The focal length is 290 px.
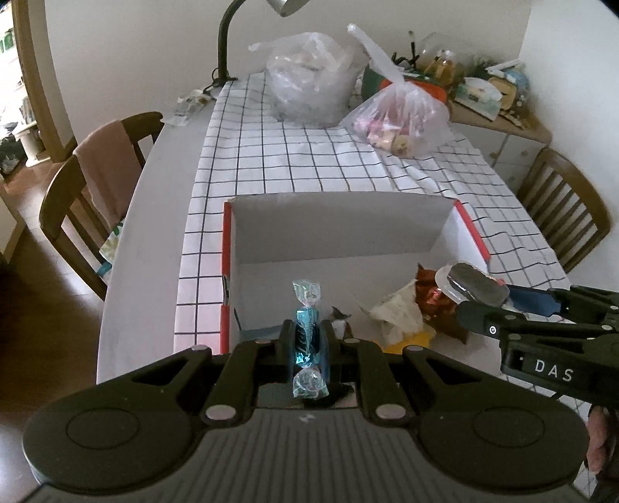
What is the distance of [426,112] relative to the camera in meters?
0.49

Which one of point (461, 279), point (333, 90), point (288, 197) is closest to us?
point (461, 279)

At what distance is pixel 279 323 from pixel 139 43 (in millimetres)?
947

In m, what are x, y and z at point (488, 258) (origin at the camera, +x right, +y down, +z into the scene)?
(0.199, 0.000, 0.273)

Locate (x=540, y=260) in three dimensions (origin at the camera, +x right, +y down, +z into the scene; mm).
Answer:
(449, 4, 423)

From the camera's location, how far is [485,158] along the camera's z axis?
2.808 feet

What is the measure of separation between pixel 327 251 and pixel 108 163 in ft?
1.91

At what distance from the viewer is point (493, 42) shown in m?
0.75

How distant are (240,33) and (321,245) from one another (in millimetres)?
784

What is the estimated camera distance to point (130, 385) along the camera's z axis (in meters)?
0.06

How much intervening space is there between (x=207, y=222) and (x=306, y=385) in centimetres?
34.3

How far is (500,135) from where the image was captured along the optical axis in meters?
0.78

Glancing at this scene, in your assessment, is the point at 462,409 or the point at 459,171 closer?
the point at 462,409

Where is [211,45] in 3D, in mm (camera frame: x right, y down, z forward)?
(-298, -664, 690)

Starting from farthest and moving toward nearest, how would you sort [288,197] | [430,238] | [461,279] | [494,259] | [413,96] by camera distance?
[413,96], [494,259], [430,238], [288,197], [461,279]

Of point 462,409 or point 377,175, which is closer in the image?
point 462,409

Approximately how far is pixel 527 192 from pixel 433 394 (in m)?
1.34

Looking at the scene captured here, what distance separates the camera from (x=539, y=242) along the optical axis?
1.495ft

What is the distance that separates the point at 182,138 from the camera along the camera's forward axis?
1.839 ft

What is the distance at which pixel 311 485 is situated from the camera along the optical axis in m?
0.04

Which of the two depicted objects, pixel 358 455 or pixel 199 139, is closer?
pixel 358 455

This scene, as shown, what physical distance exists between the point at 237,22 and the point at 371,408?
0.98m

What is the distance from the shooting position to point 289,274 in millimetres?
367
